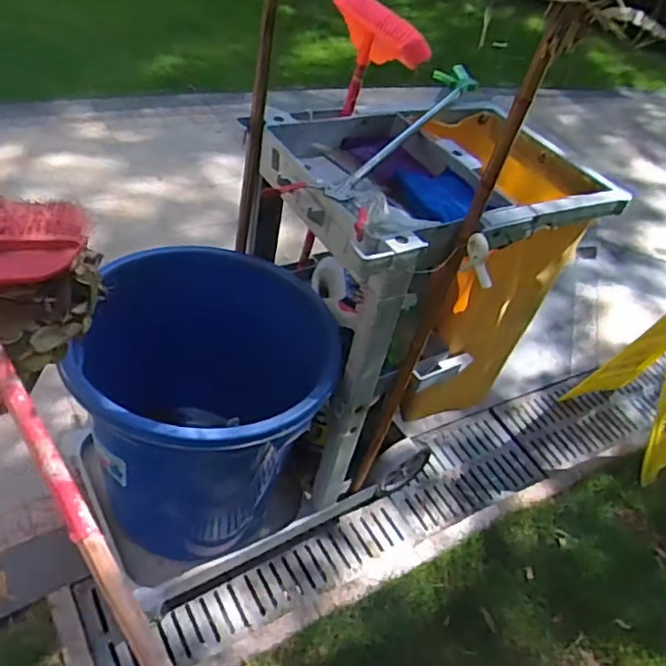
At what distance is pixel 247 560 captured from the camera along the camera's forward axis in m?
1.398

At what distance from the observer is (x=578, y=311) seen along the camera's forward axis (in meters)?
2.262

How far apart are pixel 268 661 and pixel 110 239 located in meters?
1.629

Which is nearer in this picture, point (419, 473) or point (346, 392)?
point (346, 392)

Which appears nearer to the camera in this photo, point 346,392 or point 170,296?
point 346,392

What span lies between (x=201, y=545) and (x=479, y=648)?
0.683 metres

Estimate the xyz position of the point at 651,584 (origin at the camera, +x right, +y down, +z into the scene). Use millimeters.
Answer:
(852, 672, 1560)

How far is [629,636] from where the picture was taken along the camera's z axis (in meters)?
1.360

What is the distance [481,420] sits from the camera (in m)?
1.882

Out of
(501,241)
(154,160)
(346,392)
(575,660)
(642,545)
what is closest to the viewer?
(501,241)

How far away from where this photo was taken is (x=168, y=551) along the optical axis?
1.312m

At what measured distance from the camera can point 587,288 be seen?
7.752 ft

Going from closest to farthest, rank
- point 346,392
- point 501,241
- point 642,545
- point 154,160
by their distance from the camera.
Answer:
point 501,241 → point 346,392 → point 642,545 → point 154,160

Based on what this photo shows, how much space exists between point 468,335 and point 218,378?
0.568 meters

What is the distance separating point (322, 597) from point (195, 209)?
60.13 inches

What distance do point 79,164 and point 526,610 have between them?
7.928 ft

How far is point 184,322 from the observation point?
1.258 m

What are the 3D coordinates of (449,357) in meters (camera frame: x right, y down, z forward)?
(0.263, 0.057, 1.324)

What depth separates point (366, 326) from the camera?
100.8cm

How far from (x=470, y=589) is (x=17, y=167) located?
2.320 m

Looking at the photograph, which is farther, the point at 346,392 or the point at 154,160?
the point at 154,160

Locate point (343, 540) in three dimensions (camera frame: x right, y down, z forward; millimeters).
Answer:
(27, 551, 1551)

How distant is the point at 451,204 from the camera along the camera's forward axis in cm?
102.3
